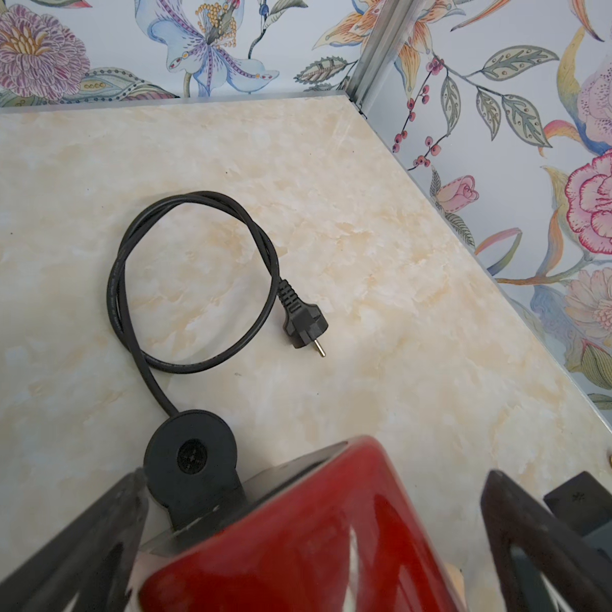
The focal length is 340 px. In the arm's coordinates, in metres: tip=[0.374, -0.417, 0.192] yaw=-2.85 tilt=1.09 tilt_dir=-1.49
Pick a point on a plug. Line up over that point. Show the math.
Plug: pixel (303, 329)
Where the gripper would land: (216, 520)
Error right in the picture: about 0.051 m
Error up in the picture: about 0.135 m
Picture right, in the arm's axes = (cos(yaw), sin(yaw)) = (cos(-2.85), sin(-2.85)) = (-0.958, -0.287)
Picture up, in the arm's axes = (-sin(yaw), cos(yaw)) = (0.287, -0.958)
Move = error right * picture right + error up * picture up = 0.051 * (-0.958, -0.287) + 0.135 * (0.287, -0.958) = (-0.010, -0.144) m
New position = tip + move = (0.374, -0.417) + (-0.010, -0.144) = (0.364, -0.561) m
Distance to move = sqrt((-0.010)^2 + (-0.144)^2) = 0.144 m
Already lined up (within 0.02 m)? 0.144 >= 0.02, so no
